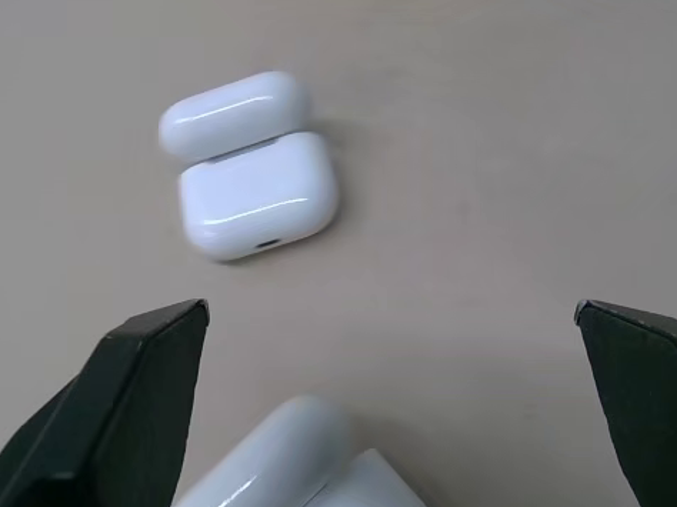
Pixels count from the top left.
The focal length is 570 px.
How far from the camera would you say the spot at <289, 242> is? 0.182 metres
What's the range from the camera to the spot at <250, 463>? 0.120 metres
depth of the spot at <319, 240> 0.181 metres
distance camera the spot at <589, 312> 0.098 metres
